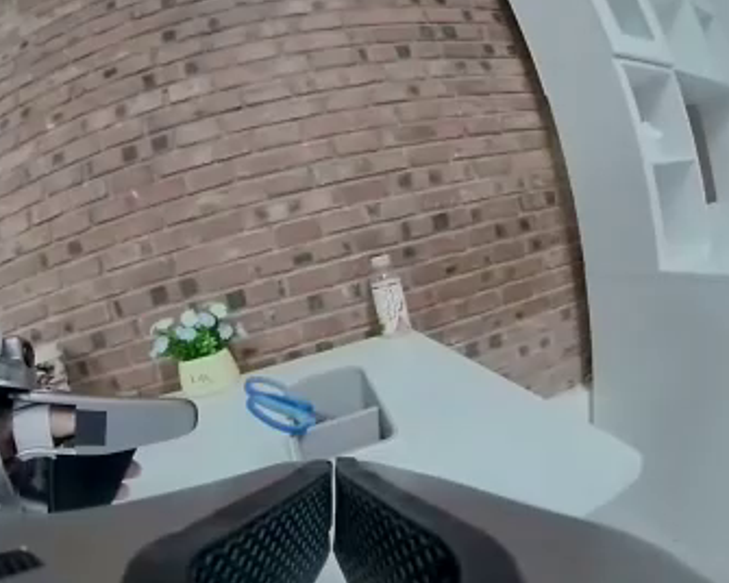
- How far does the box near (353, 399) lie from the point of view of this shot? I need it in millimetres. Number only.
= 354
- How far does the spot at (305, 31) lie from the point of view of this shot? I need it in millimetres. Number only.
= 703
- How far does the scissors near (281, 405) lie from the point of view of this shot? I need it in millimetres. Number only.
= 291
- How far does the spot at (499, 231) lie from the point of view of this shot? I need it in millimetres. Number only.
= 863
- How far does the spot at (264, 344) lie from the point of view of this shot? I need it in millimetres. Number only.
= 747
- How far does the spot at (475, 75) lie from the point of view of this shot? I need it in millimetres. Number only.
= 815
